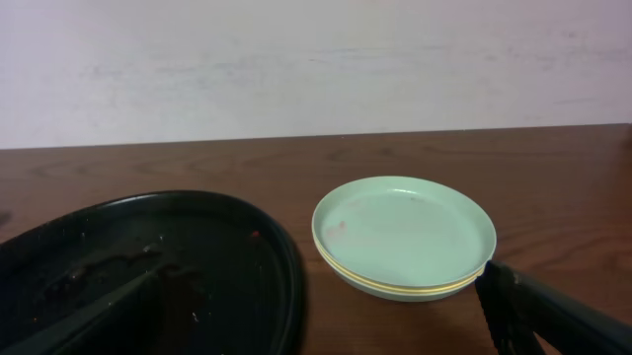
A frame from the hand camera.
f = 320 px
Operator: Of the surface at 385,202 and the surface at 576,276, which lies nearer to the camera?
Robot: The nearer one is the surface at 576,276.
Operator: Answer this for the image: the surface at 467,214 closer to the camera than the surface at 354,85? Yes or no?
Robot: Yes
Operator: Tell me the distance from the camera to the surface at 231,127.
Robot: 61.8 cm from the camera.
Operator: From the camera, how far is the surface at 229,331?
Robot: That's 27.0 cm.
